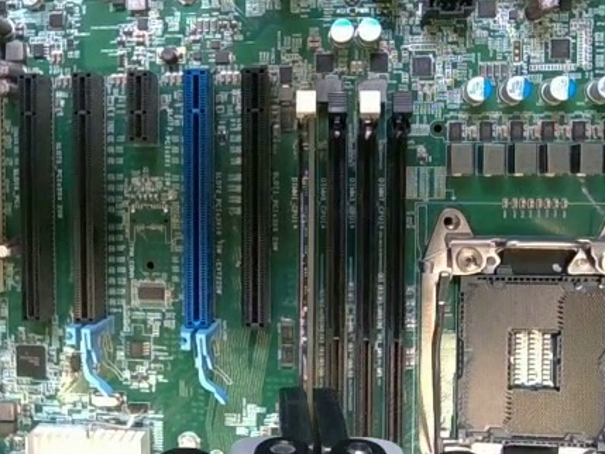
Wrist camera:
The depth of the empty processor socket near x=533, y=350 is 7.9 inches.
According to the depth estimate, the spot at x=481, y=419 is 7.9 inches from the camera.
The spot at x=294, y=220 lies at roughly 7.9 inches from the camera.
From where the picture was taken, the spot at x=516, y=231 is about 7.8 inches away.
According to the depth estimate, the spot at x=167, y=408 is 8.2 inches from the camera.
